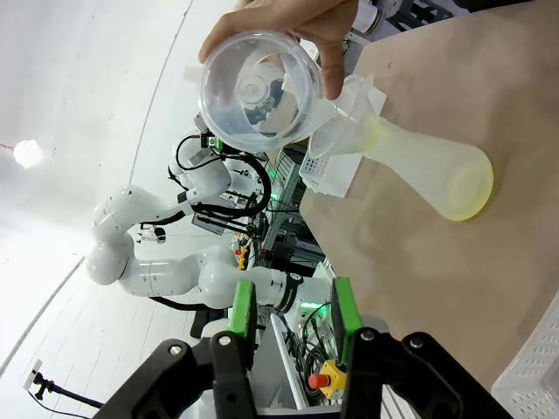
- Please tell me the depth of the spot at x=452, y=404 as seen from the camera. No need to be exact. Spell it out.
- seven centimetres
- Give me the direct distance from the spot at x=60, y=87 to the spot at x=373, y=300. No need to be exact. Spell it out.
- four hundred seventy-nine centimetres
- Determine whether the spot at x=93, y=271 is located at a distance greater than 30 centimetres from the camera.
- yes
- How far is the spot at x=373, y=300 from where the picture was taken? No need to be exact. Spell it out.
- fifty-one centimetres
- From the spot at x=530, y=138, how far is the spot at x=452, y=404? No need to be exact. Spell it out.
- thirty-six centimetres
- If you measured straight from the spot at x=378, y=184 to the spot at x=93, y=271 with a ruler, what would you get? No need to be exact. Spell it out.
- seventy-three centimetres
